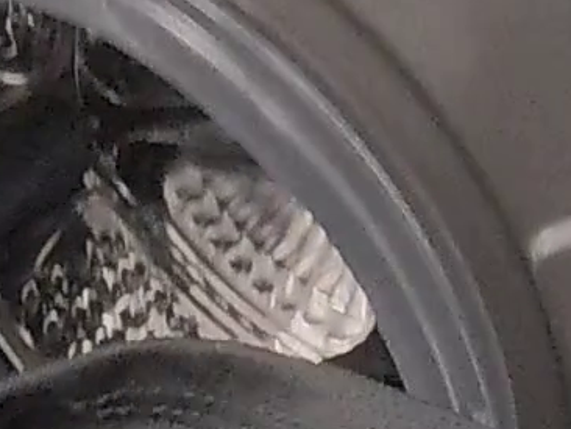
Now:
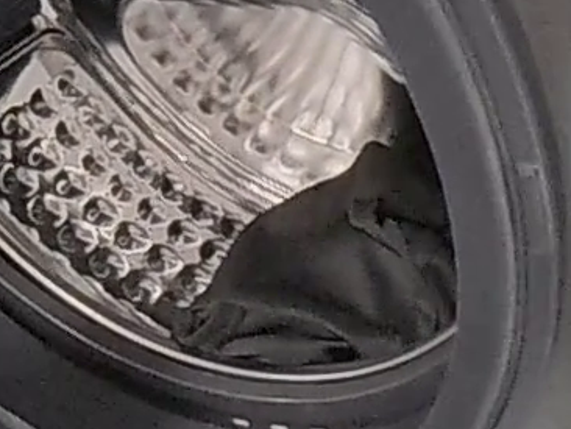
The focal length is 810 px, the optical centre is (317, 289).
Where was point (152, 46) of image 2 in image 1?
[190, 208]
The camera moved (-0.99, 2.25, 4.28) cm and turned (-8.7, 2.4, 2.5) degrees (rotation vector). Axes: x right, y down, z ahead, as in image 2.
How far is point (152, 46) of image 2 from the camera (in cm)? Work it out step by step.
Same point in image 1: (190, 208)
Lens distortion: too large to triangulate
Depth ≈ 55.0 cm
